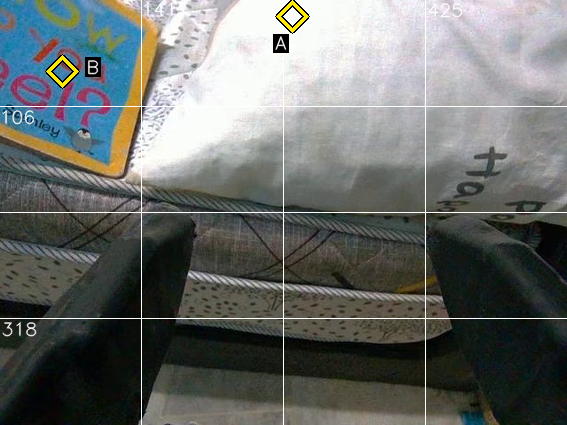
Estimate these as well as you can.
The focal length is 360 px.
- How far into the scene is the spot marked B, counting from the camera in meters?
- It's about 0.282 m away.
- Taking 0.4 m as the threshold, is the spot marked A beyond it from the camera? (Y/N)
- N.
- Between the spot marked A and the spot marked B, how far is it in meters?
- 0.187 m or so.
